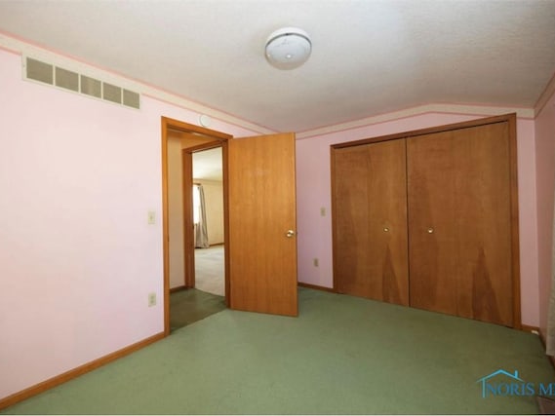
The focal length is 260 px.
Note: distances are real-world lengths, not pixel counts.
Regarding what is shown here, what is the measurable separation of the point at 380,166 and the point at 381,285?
1.44m

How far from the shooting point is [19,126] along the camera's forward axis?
5.13 ft

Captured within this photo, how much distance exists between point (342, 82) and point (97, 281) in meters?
2.52

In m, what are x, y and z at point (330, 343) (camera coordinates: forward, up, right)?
(2.19, -1.14, 0.44)

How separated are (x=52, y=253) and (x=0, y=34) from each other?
135cm

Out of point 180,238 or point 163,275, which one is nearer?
point 163,275

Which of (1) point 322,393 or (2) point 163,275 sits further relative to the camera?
(2) point 163,275

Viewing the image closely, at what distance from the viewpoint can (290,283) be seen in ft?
8.94

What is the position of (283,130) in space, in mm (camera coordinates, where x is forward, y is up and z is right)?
(3718, 1123, 80)

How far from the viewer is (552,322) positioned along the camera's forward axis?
139cm

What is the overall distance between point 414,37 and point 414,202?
5.84 feet

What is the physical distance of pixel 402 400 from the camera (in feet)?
5.03

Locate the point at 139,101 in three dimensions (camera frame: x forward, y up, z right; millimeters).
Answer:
(2151, 894, -1156)

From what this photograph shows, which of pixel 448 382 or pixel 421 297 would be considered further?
pixel 421 297

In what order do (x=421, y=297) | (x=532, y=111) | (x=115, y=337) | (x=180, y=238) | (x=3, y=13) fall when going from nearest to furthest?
(x=3, y=13), (x=115, y=337), (x=532, y=111), (x=421, y=297), (x=180, y=238)

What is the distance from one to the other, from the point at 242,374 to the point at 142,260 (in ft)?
3.98

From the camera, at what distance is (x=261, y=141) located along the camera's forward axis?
9.26ft

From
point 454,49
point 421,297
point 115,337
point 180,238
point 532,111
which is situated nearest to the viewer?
point 454,49

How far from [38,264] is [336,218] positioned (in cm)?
296

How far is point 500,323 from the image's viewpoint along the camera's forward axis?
2498 mm

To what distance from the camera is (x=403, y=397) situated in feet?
5.13

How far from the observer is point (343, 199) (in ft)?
11.1

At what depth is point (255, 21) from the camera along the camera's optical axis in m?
1.46
